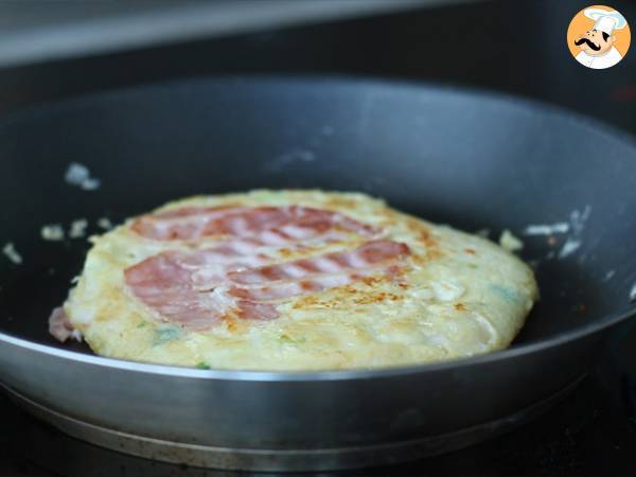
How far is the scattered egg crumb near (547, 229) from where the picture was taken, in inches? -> Approx. 22.7 in
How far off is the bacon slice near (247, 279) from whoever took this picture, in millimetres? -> Approx. 505 mm
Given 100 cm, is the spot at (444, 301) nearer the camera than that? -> Yep
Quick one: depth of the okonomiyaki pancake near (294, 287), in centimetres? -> Approx. 49.8 cm
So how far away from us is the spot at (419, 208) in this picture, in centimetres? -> Approx. 61.0 cm
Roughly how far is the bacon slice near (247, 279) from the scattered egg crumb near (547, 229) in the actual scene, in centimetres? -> Approx. 14.0 cm
